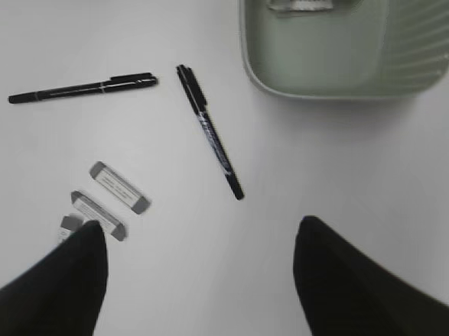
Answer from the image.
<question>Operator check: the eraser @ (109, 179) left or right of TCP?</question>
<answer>left</answer>
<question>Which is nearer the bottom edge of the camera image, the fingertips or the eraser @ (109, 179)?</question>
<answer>the fingertips</answer>
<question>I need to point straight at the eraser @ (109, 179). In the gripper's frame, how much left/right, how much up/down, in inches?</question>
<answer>left by 3.3, down by 3.3</answer>
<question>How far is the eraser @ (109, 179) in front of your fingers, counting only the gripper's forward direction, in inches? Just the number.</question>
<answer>8.7</answer>
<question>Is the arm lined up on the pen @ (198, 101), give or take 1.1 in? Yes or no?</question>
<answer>yes</answer>
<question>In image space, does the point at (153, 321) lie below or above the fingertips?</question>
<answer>below</answer>
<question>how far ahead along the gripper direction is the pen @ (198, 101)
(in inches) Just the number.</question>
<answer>9.6</answer>
